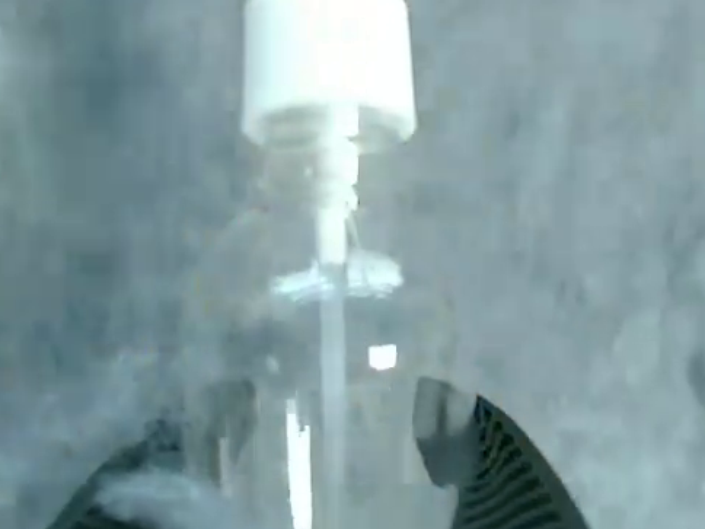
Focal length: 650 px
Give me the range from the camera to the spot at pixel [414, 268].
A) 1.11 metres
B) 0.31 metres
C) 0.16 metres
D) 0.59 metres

C)

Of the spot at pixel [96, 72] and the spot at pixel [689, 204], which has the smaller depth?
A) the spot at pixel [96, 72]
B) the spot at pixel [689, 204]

A)

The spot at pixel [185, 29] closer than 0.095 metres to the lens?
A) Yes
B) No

B)

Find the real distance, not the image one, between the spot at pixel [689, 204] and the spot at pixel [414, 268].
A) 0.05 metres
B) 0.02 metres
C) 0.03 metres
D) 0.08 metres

D)

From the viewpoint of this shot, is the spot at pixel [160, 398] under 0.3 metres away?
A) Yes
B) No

A)

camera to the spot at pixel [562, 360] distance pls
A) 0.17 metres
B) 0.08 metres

A)

